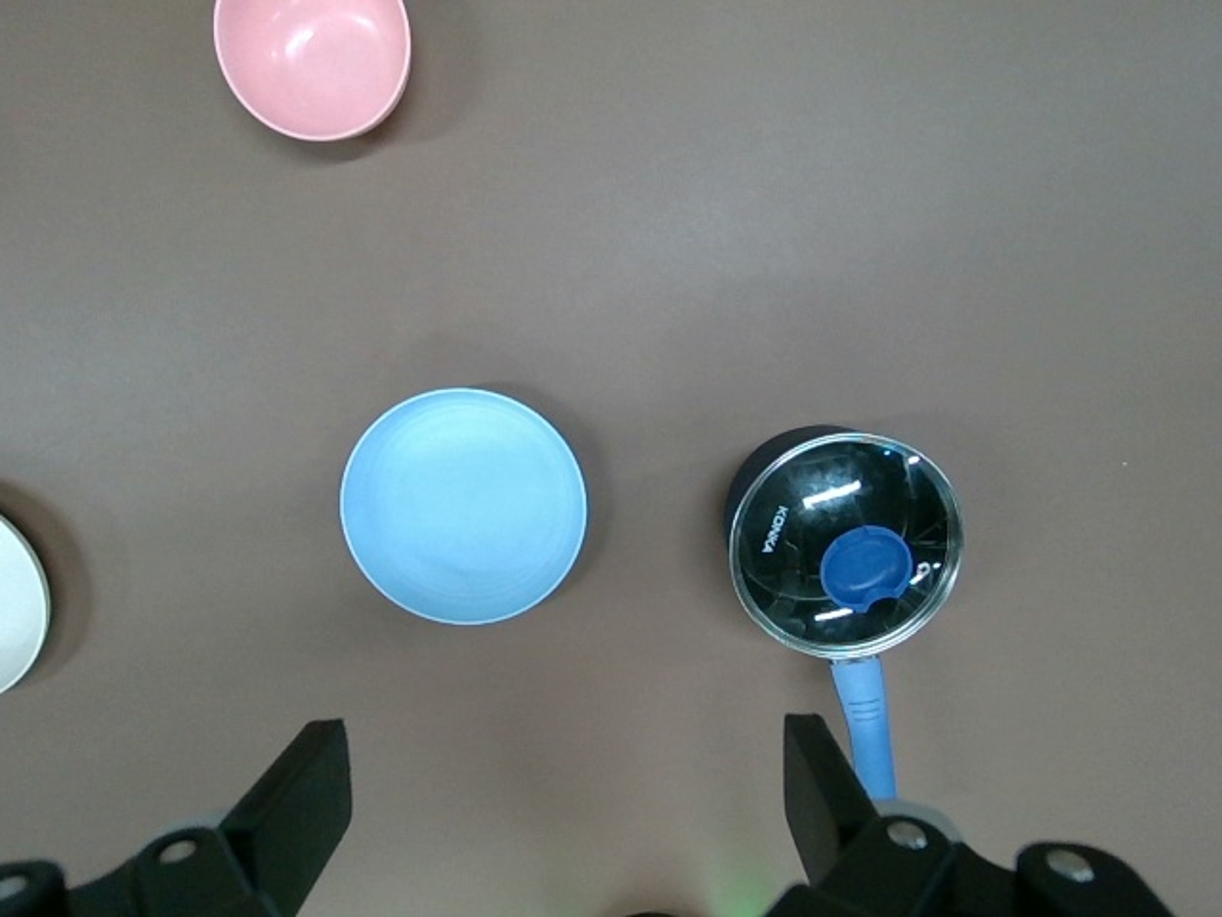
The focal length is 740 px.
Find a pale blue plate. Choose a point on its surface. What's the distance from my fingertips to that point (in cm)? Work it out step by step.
Where the fingertips would meet: at (567, 730), depth: about 16.4 cm
Pale blue plate: at (464, 505), depth: about 63.1 cm
Ahead = object depth - fingertip depth = 63.1 - 16.4 = 46.7 cm
Right of the fingertips: about -11.8 cm
Down from the fingertips: about -2.2 cm
Total distance = sqrt(ahead^2 + right^2 + down^2) = sqrt(46.7^2 + (-11.8)^2 + (-2.2)^2) = 48.2 cm
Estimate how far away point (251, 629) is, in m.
0.657
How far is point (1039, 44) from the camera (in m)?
0.559
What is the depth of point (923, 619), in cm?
54.9
